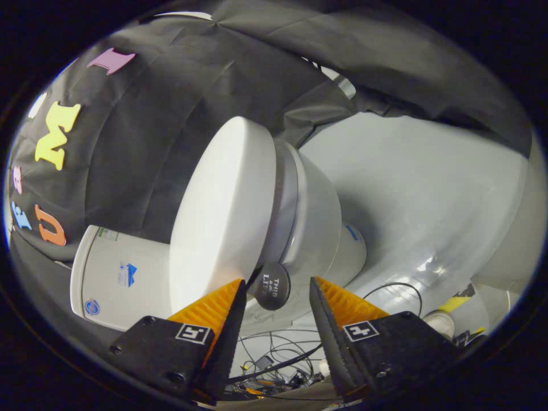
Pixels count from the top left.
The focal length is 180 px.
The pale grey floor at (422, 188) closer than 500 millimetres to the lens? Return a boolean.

true

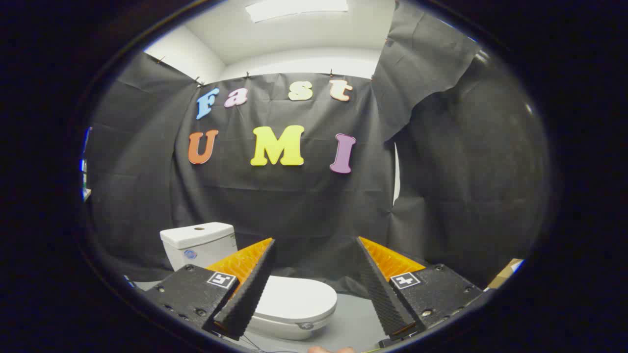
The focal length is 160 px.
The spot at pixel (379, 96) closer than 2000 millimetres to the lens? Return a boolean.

true

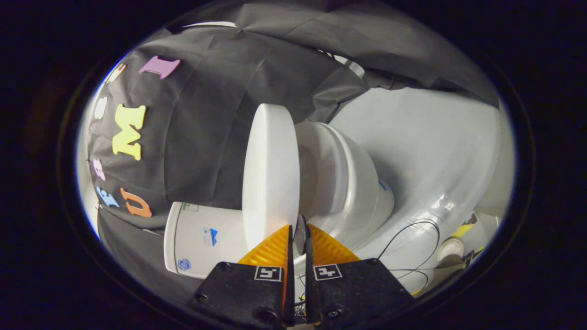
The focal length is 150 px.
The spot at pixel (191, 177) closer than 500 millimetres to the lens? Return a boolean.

false

